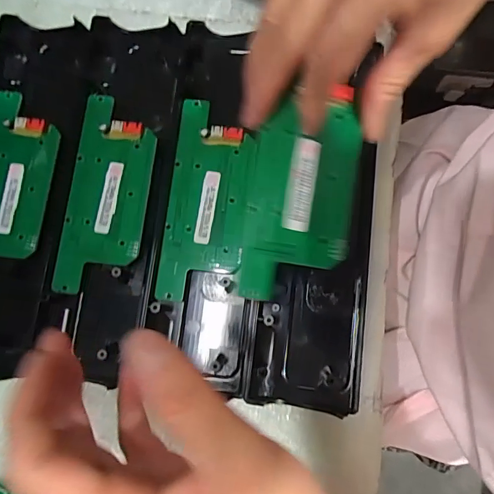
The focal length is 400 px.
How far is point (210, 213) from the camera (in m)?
0.26
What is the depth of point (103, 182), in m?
0.26
